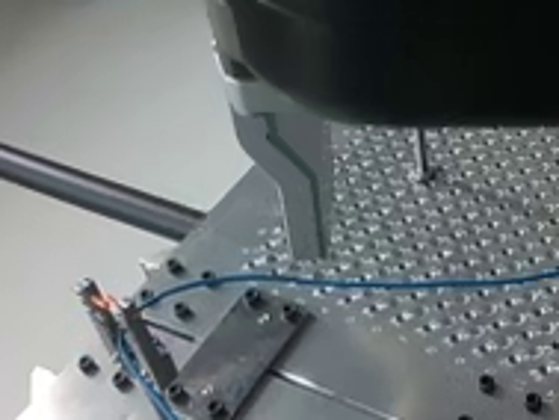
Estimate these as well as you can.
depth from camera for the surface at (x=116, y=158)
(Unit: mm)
approximately 1879 millimetres
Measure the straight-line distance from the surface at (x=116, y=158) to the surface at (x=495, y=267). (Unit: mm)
approximately 1371 millimetres
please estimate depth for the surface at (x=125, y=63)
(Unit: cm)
approximately 211.4 centimetres
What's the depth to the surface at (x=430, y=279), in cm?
approximately 60.4 centimetres
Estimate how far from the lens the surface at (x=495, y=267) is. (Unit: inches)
approximately 23.6 inches
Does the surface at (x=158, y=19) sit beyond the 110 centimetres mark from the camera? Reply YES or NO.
YES
